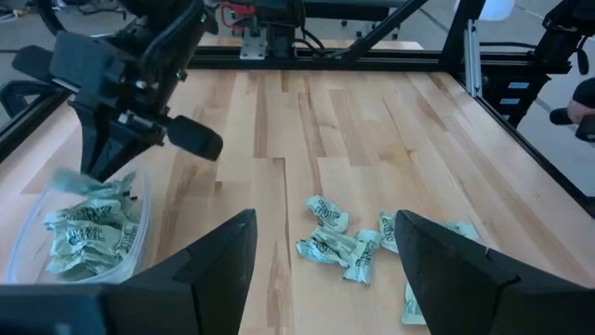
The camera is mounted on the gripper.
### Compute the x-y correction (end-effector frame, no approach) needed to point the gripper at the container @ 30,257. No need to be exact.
27cm to the left and 12cm down should do it.

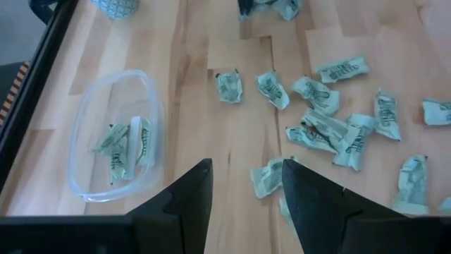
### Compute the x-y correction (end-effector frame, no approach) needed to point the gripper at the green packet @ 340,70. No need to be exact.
12cm to the right and 3cm up should do it.

